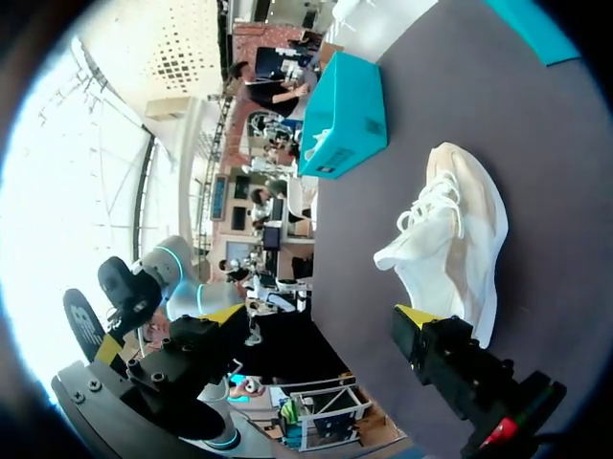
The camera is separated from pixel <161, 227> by 5.76 m.
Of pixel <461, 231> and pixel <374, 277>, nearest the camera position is pixel <461, 231>.
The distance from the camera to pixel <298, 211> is 1.86 m.
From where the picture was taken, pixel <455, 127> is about 0.24 m away.
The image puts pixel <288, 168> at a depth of 5.01 m.
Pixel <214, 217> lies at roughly 6.47 m from the camera.
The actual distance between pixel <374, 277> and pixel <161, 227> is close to 8.03 m.
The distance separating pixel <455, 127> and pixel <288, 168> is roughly 5.13 m.
